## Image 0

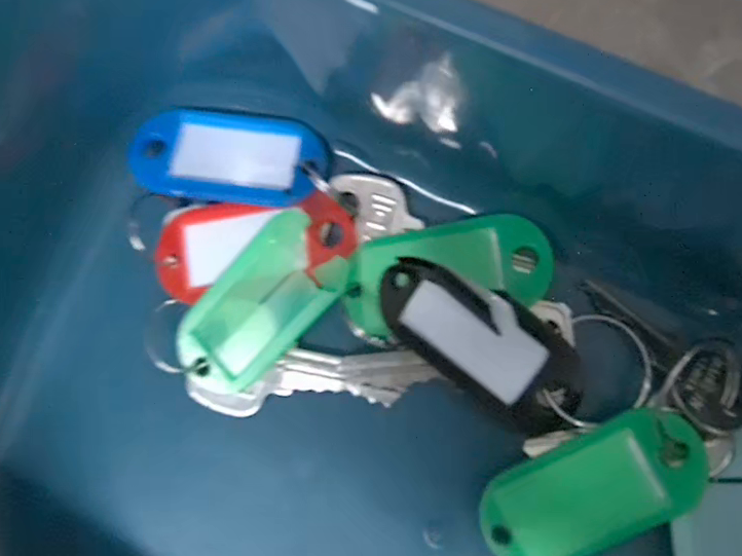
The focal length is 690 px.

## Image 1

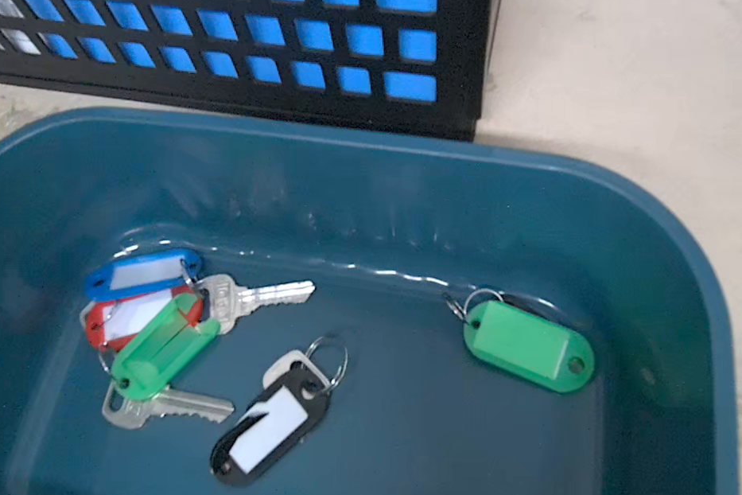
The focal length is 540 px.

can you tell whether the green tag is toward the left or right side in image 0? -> right
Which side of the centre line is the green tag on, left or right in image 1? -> right
